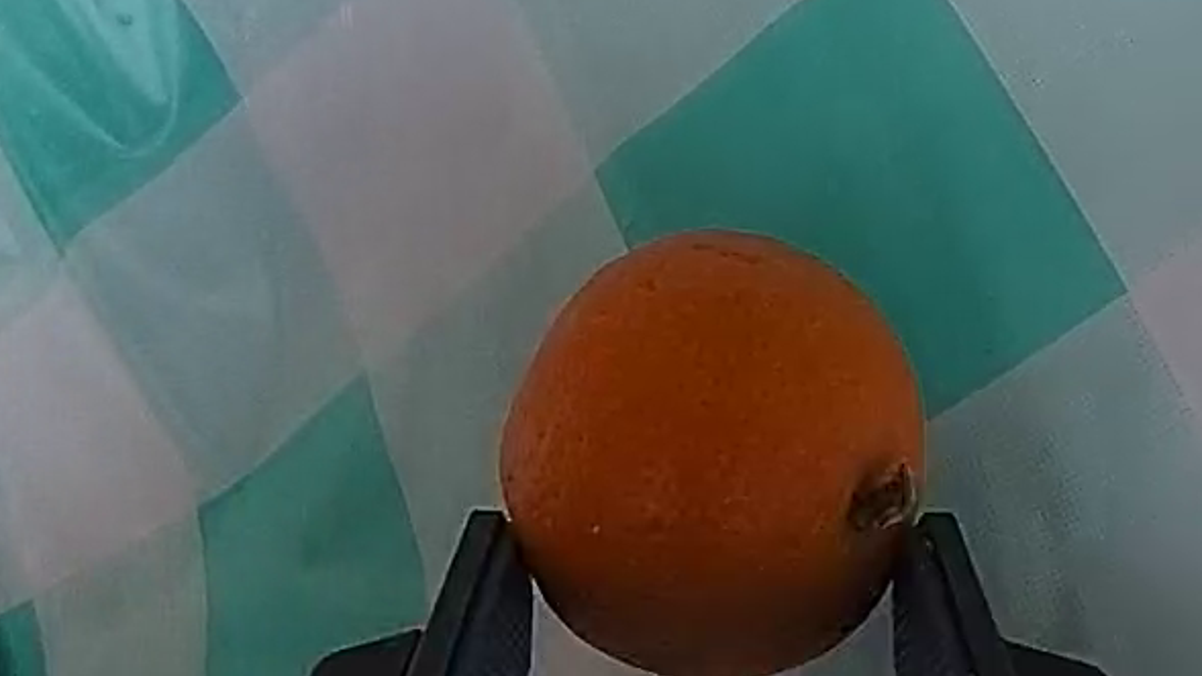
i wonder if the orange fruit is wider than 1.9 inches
No.
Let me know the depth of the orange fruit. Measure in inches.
4.2 inches.
